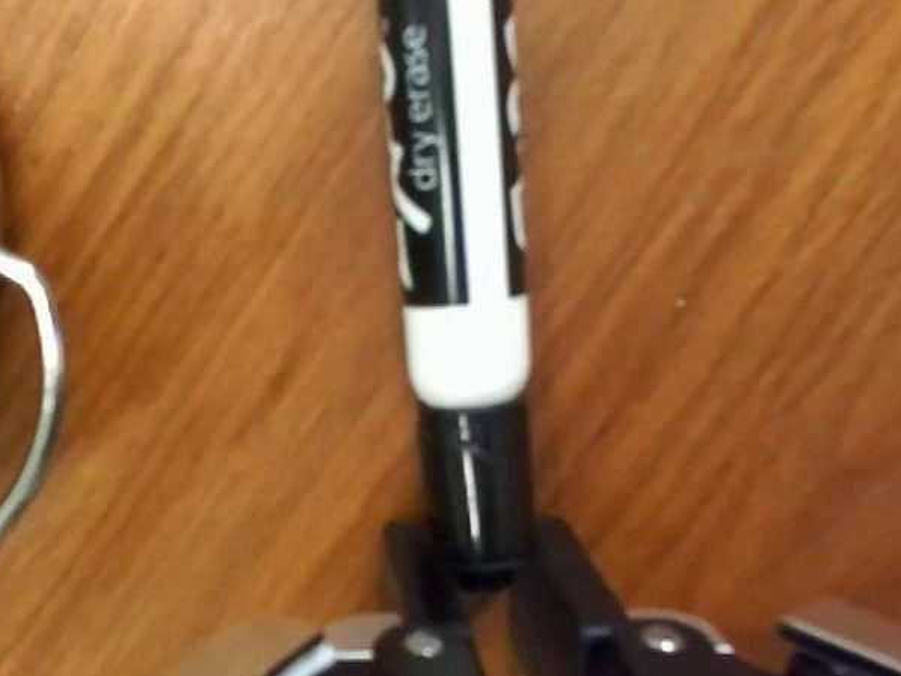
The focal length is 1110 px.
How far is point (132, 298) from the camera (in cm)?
16.7
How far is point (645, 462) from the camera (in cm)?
16.7
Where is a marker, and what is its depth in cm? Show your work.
Position in the image: (452, 89)
Edges: (399, 255), (524, 247)
Size in the image = √((524 − 399)² + (255 − 247)²) = 125 px
Actual size ≈ 1.6 cm
Distance = focal length × actual size / size in the image = 1110 × 1.6 / 125 = 14.2 cm
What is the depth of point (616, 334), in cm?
16.3
